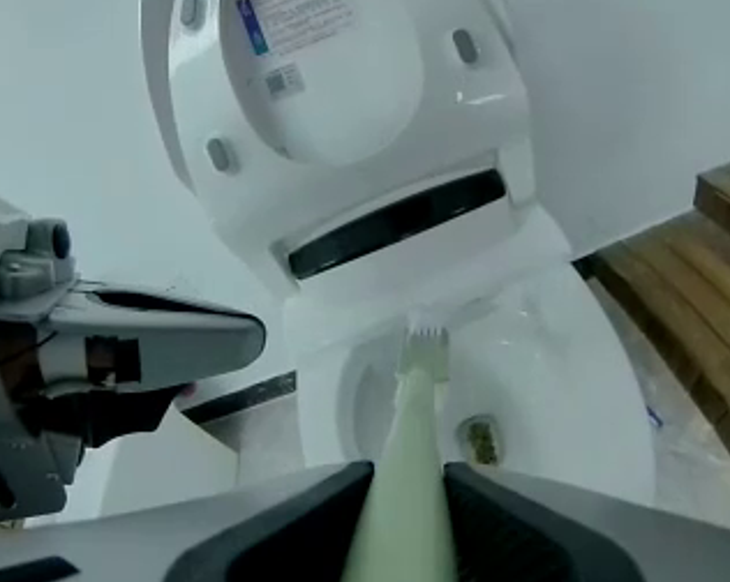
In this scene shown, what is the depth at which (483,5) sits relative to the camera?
1.004ft

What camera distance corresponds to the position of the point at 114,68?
1.473 feet

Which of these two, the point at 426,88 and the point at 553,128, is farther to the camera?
the point at 553,128

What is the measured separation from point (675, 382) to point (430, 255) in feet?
2.109

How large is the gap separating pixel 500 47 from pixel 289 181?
0.279 meters

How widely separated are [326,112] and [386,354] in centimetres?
35.6

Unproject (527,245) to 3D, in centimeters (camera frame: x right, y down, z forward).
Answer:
(21.5, -6.1, 42.9)

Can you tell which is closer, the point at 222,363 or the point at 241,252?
the point at 222,363

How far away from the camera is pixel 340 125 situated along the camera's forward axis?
0.436m

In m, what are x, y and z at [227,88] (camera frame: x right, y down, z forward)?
(-0.161, -0.230, 0.360)

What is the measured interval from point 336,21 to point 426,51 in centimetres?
14.3

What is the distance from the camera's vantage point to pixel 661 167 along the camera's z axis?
0.648m

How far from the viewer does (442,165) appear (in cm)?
39.6

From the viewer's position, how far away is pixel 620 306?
2.454 ft

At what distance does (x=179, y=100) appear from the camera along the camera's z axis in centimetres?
36.3

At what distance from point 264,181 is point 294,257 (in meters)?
0.118

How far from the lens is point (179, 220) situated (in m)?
0.649

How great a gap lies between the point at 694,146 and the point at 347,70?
0.863 metres

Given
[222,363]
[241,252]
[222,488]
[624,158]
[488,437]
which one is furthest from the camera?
[222,488]

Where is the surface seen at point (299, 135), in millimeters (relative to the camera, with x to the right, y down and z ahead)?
(-89, -204, 437)

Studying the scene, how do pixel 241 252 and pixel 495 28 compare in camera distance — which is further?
pixel 241 252

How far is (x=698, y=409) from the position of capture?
50.5cm

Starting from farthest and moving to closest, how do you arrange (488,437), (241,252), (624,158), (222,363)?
(624,158) > (488,437) > (241,252) > (222,363)
